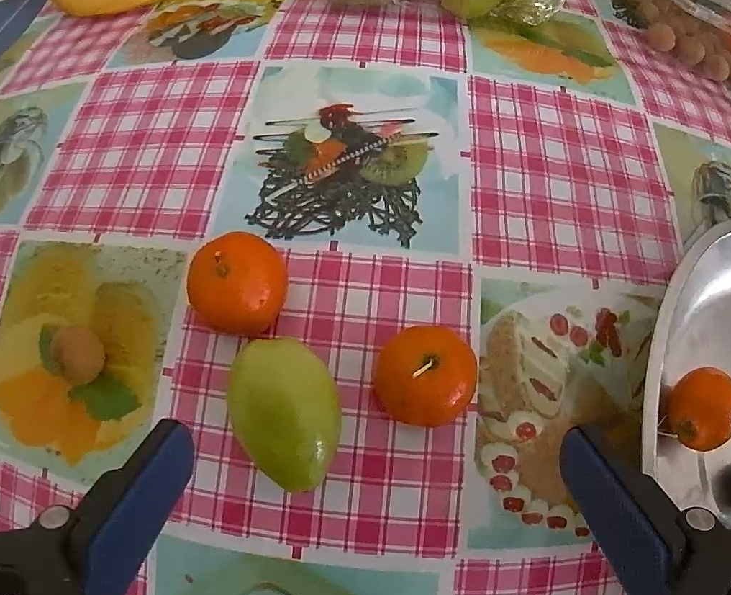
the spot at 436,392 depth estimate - 14.2 cm
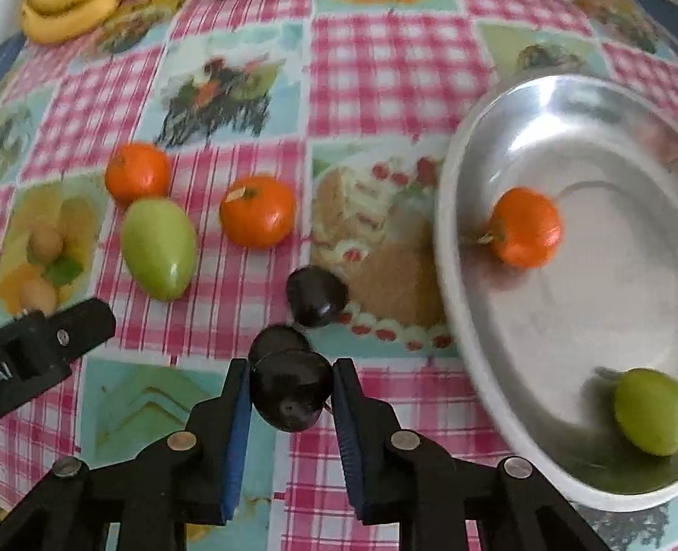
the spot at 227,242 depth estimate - 18.7 cm
